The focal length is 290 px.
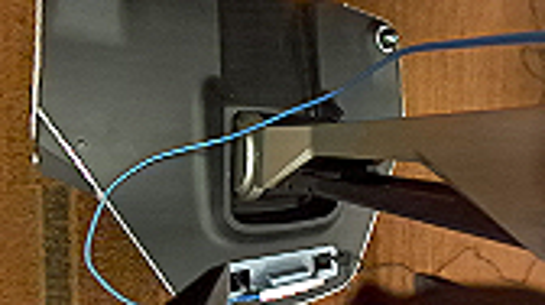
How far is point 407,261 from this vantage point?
1.156 metres

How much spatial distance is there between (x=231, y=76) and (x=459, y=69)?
1115 mm

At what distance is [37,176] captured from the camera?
57.8 centimetres

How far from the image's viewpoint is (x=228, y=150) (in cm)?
39.1

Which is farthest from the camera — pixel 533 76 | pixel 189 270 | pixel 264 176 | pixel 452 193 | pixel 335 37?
pixel 533 76

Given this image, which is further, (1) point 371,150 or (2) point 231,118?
(2) point 231,118

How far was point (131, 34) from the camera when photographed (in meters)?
0.394

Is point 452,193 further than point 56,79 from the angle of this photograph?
No

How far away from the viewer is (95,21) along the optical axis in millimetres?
377

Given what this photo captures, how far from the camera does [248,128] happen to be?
0.367m

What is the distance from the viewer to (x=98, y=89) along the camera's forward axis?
371mm

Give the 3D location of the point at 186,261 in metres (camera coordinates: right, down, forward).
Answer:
(-0.124, 0.157, 0.426)

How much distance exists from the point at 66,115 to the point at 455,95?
132.1cm

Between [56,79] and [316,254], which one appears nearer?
[56,79]

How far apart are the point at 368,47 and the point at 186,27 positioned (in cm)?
36.6

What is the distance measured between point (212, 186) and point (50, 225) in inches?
16.11

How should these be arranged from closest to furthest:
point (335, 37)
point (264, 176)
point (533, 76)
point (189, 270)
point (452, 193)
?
point (452, 193), point (264, 176), point (189, 270), point (335, 37), point (533, 76)

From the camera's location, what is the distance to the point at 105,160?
14.39 inches

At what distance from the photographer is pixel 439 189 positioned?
0.205 m

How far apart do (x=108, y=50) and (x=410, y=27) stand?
1.034 meters

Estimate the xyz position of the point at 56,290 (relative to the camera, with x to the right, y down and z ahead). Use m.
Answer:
(-0.433, 0.277, 0.592)

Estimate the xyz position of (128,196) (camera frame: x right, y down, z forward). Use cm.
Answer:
(-18.4, 5.6, 37.6)

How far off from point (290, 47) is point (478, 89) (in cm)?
112.0
